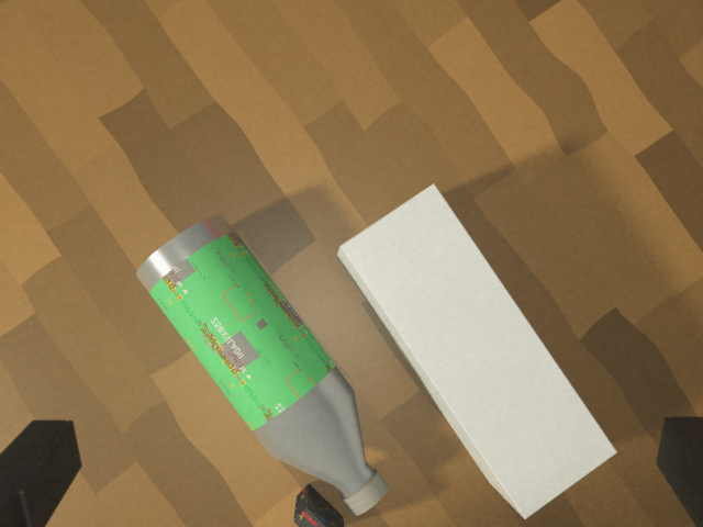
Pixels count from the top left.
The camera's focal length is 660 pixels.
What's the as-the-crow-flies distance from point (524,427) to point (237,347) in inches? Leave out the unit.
7.0
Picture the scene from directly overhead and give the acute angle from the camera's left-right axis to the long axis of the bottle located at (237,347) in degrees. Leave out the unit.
53
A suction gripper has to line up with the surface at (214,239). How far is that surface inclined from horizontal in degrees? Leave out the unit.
40
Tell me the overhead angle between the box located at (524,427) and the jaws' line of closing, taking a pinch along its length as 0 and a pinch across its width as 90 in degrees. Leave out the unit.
56
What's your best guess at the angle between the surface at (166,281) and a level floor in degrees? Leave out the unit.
30
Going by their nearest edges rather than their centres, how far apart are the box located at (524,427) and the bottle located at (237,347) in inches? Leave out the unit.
1.7
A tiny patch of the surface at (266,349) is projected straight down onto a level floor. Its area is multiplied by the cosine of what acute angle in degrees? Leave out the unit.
13
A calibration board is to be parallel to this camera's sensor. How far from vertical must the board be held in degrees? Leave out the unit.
85
